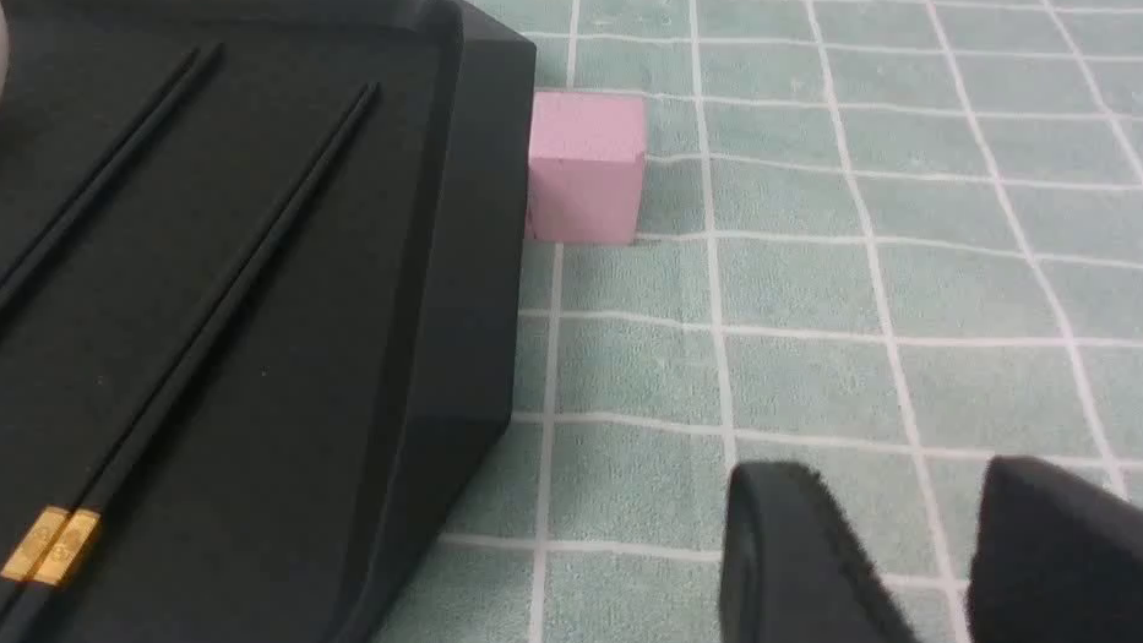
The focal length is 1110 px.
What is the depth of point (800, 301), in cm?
32.5
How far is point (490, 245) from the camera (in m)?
0.298
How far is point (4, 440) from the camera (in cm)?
29.1
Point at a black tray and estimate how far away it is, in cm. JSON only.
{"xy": [475, 222], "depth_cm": 30.6}
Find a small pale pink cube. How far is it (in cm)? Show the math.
Position in the image: (586, 167)
Edges: (582, 243), (590, 93)
Span in the image = sqrt((590 - 582)**2 + (243 - 93)**2) = 150 px
Real span ~ 4.6 cm
Depth = focal length * real span / span in the image = 1110 * 4.6 / 150 = 34.0 cm
